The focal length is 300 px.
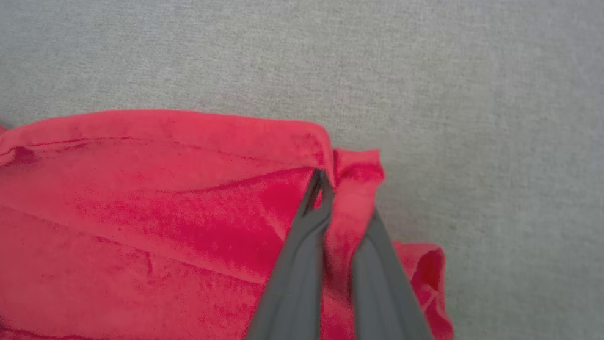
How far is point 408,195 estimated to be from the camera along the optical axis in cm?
16.8

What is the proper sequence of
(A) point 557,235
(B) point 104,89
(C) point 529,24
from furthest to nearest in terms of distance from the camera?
1. (B) point 104,89
2. (C) point 529,24
3. (A) point 557,235

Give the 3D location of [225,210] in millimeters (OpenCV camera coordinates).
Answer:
(-43, 23, 175)

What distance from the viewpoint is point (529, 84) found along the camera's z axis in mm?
170

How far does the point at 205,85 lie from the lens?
210 millimetres

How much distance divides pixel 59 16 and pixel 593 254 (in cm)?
42.1

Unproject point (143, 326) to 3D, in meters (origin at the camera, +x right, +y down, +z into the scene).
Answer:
(-0.091, 0.090, 0.184)

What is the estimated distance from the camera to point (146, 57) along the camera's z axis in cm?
22.7

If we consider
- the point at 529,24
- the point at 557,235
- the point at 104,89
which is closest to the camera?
the point at 557,235

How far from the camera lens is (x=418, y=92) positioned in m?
0.18

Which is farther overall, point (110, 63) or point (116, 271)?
point (110, 63)

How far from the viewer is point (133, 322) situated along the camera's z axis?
0.19 m

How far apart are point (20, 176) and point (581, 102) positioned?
1.187ft

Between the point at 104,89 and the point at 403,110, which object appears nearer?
the point at 403,110

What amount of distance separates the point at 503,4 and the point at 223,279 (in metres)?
0.26

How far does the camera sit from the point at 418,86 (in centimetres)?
18.2

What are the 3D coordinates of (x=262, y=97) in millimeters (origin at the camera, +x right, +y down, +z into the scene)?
(-26, -48, 200)

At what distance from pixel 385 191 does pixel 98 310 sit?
186 millimetres

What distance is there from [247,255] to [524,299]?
151 millimetres

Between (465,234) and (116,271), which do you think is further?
(116,271)

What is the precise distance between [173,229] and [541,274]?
207 mm

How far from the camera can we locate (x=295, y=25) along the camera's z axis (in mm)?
211

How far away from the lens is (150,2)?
244 mm
